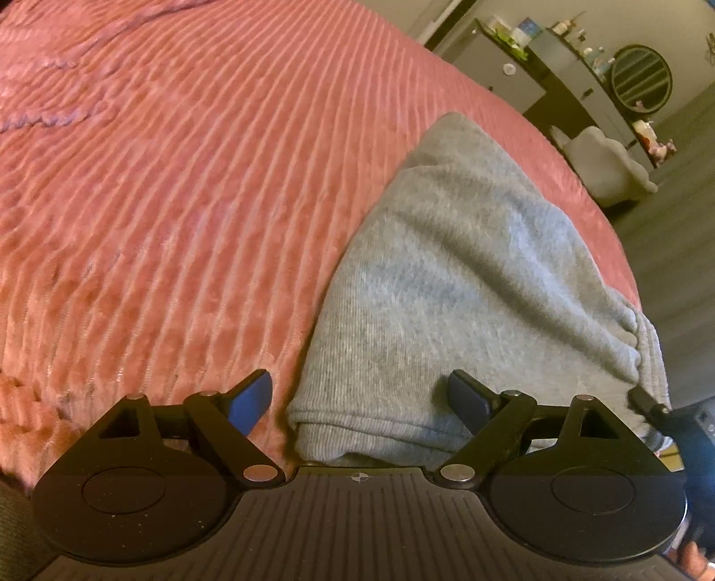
how far away is the dresser @ (527, 72) from the bed @ (188, 188) I get 169.5 cm.
Is the dresser @ (527, 72) out past 80 cm from the camera? True or false? True.
What's the camera's distance to the spot at pixel (332, 343)? Close to 14.8 cm.
Estimate the camera's range to the pants @ (469, 277). Looks like 18.0 cm.
